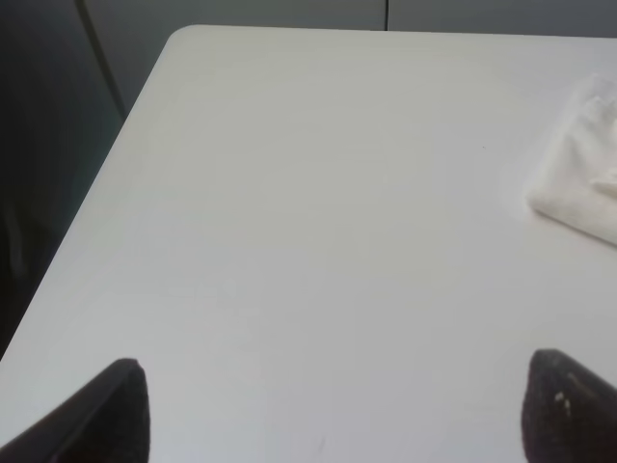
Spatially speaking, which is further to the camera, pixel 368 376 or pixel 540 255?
pixel 540 255

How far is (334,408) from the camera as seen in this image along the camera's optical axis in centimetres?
38.3

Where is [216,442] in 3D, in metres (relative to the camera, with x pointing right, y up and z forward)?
(-0.057, -0.134, 0.372)

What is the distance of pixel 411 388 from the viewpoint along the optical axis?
39.0 centimetres

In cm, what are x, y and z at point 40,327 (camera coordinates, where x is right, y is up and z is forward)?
(-19.5, -7.2, 43.4)

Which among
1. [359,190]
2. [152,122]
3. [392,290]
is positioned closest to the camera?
[392,290]

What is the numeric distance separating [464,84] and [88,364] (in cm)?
43.7

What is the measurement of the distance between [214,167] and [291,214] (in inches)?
3.71

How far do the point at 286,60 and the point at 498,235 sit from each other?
1.015 feet

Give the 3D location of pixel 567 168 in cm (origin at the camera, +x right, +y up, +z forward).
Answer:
(22.1, 5.1, 50.2)

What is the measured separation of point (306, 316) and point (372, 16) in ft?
1.490

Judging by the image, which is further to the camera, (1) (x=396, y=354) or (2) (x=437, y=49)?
(2) (x=437, y=49)

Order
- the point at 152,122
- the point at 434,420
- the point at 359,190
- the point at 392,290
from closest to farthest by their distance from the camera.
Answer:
the point at 434,420, the point at 392,290, the point at 359,190, the point at 152,122

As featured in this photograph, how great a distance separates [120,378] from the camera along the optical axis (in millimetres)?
96

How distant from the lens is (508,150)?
1.750 ft

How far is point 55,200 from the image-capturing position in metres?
1.128

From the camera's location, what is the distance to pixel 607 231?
1.500 ft

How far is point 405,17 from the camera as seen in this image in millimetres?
728

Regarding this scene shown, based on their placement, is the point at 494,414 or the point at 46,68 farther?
the point at 46,68

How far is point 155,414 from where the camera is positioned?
38.5 centimetres

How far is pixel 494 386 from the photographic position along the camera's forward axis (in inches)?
15.30

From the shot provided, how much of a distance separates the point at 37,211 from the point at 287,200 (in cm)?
81.2

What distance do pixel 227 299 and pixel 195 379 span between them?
2.61 inches
